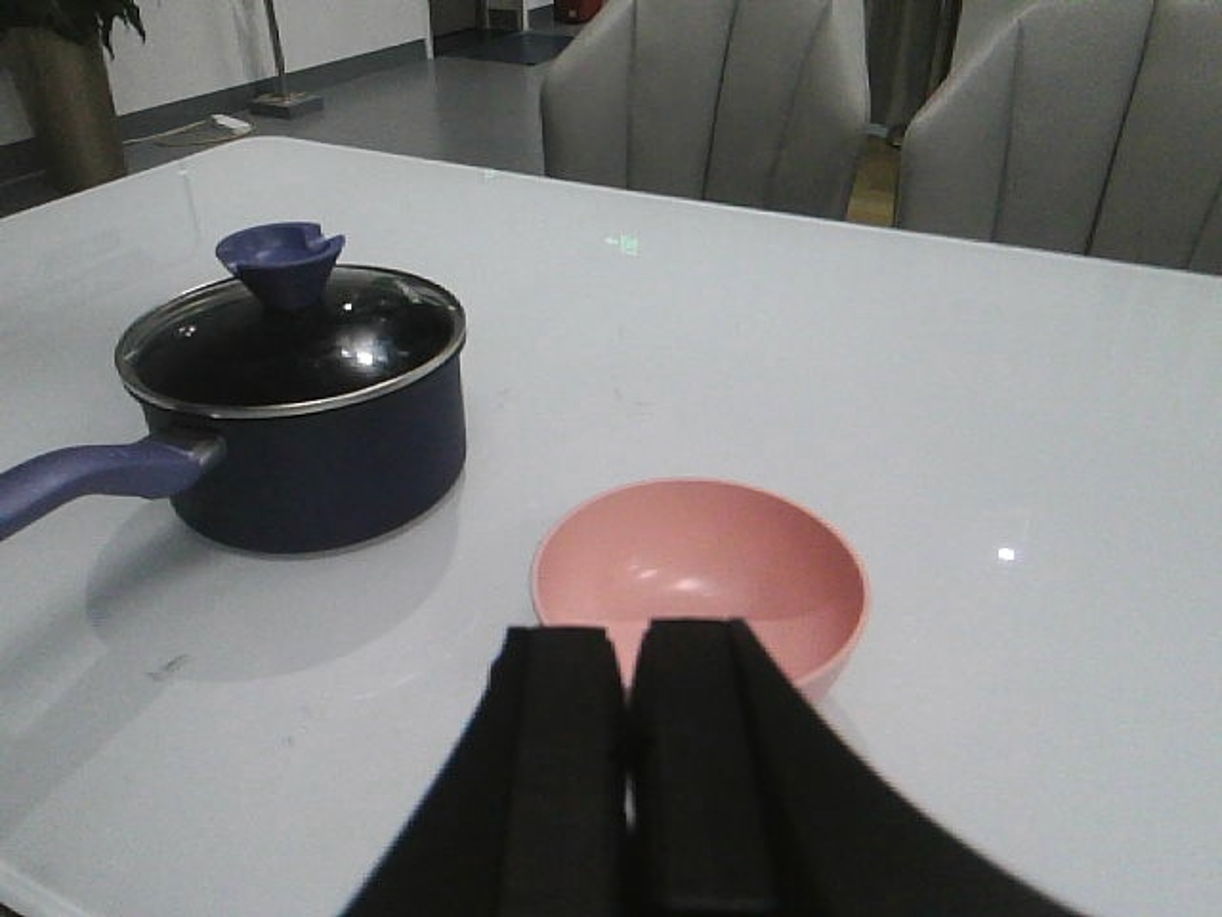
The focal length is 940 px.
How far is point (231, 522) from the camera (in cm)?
46.3
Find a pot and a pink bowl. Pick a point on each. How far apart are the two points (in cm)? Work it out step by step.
Pot: at (302, 402), depth ≈ 42.8 cm
Pink bowl: at (680, 545), depth ≈ 43.8 cm
Offset across the image ≈ 18.5 cm
Depth offset = 43.8 - 42.8 = 1.0 cm
Straight-line distance = √(offset across the image² + depth offset²) = √(18.5² + 1.0²) = 18.5 cm
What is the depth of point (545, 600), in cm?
38.2
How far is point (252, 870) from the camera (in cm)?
33.0
